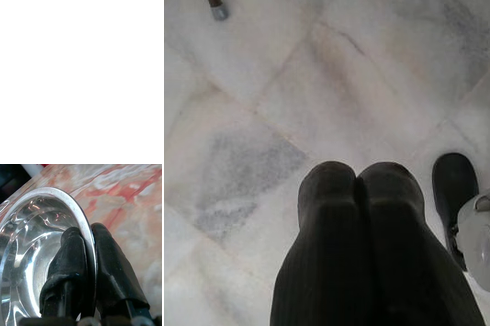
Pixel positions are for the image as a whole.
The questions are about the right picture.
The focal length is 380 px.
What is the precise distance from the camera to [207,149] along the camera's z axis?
2.286 feet

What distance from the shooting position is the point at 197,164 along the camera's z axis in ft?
2.308

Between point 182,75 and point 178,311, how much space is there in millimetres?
458

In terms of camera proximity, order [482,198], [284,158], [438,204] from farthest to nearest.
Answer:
1. [284,158]
2. [438,204]
3. [482,198]

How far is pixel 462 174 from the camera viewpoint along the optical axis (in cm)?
58.8

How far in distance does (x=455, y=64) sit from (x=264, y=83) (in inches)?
12.79

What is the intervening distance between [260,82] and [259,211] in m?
0.232

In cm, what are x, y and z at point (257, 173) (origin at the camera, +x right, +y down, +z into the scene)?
(-12.7, 1.8, 68.1)

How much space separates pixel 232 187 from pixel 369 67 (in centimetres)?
32.7

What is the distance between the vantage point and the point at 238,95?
677 mm

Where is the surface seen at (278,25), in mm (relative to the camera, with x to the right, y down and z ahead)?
(-85, -240, 654)

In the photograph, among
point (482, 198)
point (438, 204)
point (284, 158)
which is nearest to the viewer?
point (482, 198)

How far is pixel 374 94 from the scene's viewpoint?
631 mm

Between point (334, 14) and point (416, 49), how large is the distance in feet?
0.492

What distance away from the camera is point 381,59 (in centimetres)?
62.4

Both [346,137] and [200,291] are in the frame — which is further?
[200,291]

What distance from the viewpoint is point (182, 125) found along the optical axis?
0.703 meters

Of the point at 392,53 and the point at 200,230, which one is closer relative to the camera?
the point at 392,53

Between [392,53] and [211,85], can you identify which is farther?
[211,85]

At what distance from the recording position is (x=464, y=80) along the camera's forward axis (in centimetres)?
60.2

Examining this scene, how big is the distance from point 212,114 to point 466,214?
0.491 meters

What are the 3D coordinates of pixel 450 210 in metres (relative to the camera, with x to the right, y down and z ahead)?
(0.191, 0.074, 0.576)

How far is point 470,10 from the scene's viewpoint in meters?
0.593
